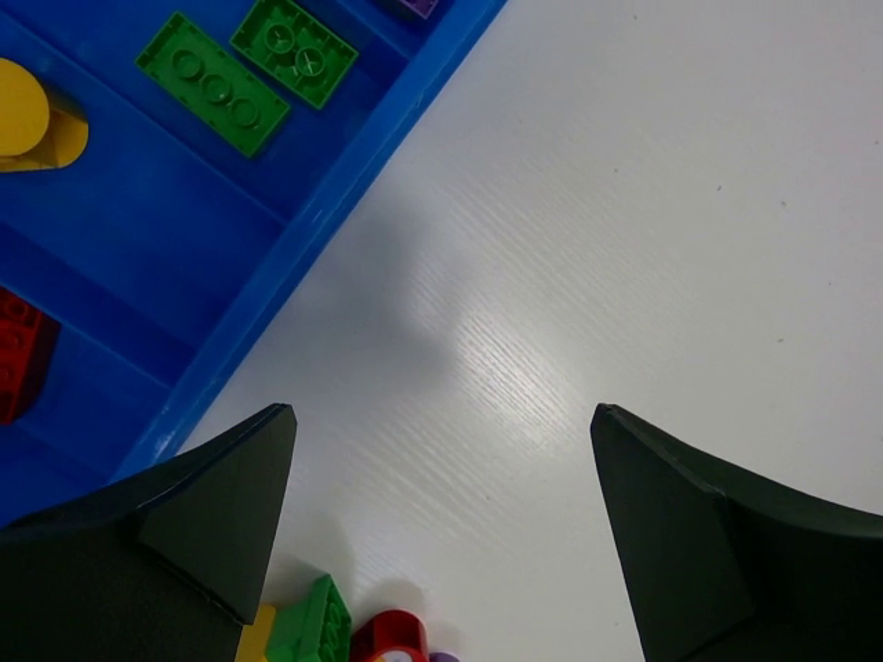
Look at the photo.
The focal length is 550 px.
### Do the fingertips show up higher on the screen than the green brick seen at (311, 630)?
Yes.

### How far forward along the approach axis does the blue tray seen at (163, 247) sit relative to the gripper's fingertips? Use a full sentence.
The fingertips would come level with the blue tray after a forward move of 12.6 cm.

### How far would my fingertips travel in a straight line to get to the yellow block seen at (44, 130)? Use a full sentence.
From the end effector fingertips to the yellow block seen at (44, 130) it is 21.0 cm.

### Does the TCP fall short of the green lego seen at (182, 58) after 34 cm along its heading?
No

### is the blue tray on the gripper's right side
No

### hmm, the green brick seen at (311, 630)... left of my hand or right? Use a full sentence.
Relative to my fingers, the green brick seen at (311, 630) is on my left.

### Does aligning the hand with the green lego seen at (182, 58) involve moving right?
No

